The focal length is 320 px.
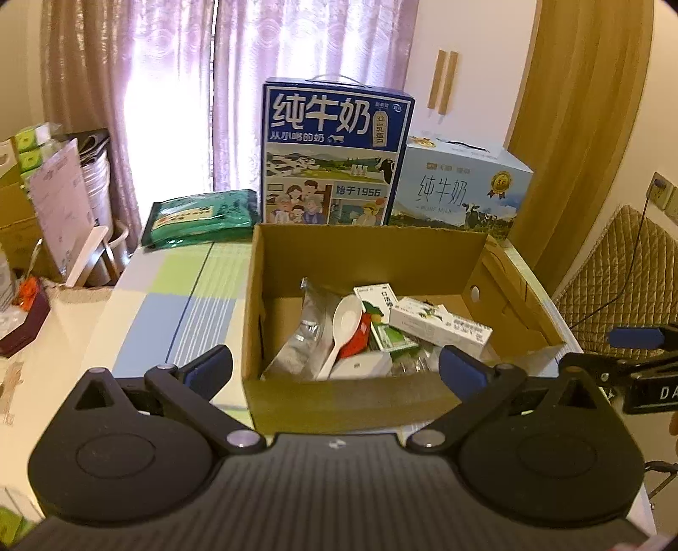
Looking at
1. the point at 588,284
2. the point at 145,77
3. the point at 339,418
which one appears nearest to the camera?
the point at 339,418

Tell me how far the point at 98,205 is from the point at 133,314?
110.9 centimetres

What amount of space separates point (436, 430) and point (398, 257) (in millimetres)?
383

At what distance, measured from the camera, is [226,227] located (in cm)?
51.5

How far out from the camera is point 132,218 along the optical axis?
1.377 meters

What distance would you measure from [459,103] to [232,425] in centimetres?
98.1

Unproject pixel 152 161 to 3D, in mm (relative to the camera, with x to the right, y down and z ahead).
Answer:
(-876, -522, 1249)

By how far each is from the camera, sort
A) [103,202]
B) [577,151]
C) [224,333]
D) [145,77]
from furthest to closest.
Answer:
[103,202], [145,77], [577,151], [224,333]

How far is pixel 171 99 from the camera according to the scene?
1.096 meters

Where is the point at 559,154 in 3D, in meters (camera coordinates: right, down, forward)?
(0.582, -0.304, 0.632)

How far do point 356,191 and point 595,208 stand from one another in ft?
2.800

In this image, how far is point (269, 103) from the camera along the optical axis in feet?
1.313

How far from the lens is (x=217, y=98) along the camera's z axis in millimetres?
1144

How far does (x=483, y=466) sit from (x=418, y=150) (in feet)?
1.623

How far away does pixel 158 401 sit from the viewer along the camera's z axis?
0.077 metres

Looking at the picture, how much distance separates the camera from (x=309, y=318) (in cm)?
35.8

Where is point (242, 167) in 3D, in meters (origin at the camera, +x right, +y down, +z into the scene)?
(-0.441, -0.486, 1.375)

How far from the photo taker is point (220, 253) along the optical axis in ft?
1.701

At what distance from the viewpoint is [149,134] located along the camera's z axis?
3.824 ft

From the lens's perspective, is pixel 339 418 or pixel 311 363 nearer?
pixel 339 418

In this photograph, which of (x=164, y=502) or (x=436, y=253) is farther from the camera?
(x=436, y=253)

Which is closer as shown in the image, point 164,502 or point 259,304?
point 164,502

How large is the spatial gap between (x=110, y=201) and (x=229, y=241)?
124.2 cm
